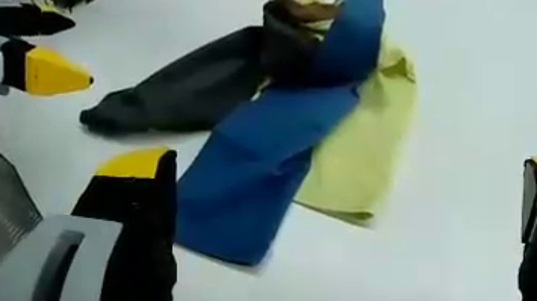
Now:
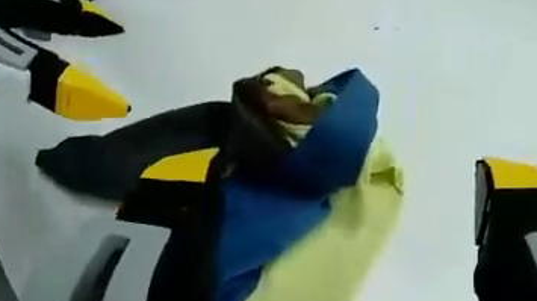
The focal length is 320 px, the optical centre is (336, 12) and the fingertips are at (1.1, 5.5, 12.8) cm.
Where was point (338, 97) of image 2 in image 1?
out of view
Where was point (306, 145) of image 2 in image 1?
[331, 37]
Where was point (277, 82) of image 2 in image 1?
out of view
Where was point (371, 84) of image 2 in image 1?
out of view
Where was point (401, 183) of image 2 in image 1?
[412, 74]
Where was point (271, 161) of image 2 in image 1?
[303, 63]
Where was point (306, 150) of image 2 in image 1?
[331, 41]
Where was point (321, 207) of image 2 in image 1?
[351, 94]
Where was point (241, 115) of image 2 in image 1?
[273, 27]
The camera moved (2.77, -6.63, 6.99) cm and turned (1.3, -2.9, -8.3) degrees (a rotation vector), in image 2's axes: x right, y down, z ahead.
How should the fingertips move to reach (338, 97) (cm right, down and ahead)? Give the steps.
Same point in image 1: out of view, so can't triangulate
Estimated depth ~ 21.9 cm
Right of the camera = (x - centre x) * depth / focal length = (338 - 336) * 21.9 / 320 = 0.1 cm
Down from the camera = (y - centre y) * depth / focal length = (97 - 12) * 21.9 / 320 = 5.8 cm
From the fingertips = (right, down, depth) - fingertips = (0.1, 5.8, 21.9) - (1.1, 5.5, 12.8) = (-1.0, 0.3, 9.1) cm
If I closed now, would that point be between the fingertips? no
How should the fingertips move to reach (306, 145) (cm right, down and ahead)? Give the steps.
Same point in image 1: (331, 37)
Lens distortion: too large to triangulate
Estimated depth ~ 20.6 cm
Right of the camera ~ -2.1 cm
Down from the camera ~ 9.1 cm
From the fingertips = (right, down, depth) - fingertips = (-2.1, 9.1, 20.6) - (1.1, 5.5, 12.8) = (-3.2, 3.6, 7.8) cm
If I closed now, would that point be between the fingertips? no
